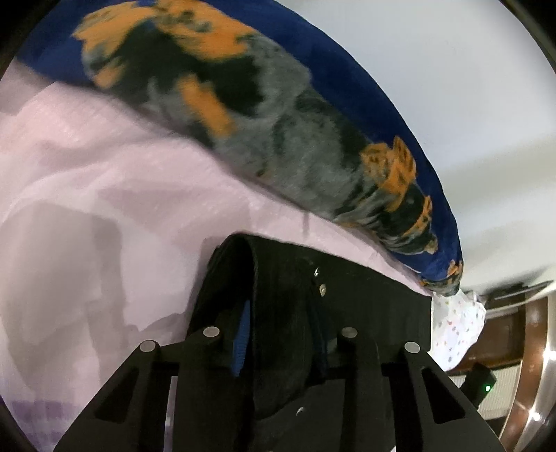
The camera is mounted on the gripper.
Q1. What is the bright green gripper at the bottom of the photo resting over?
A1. The gripper is black, not bright green, and it is over a pale pink surface.

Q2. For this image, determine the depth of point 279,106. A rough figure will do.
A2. 9 centimetres.

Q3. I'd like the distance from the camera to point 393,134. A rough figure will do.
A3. 12 centimetres.

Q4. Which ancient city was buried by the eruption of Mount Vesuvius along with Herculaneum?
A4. Pompeii was buried along with Herculaneum in AD 79.

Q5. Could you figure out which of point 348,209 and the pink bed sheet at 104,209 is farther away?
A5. Point 348,209.

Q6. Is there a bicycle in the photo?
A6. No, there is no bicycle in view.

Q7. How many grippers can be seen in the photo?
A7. There is one gripper in view.

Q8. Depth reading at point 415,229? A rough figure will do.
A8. 20 centimetres.

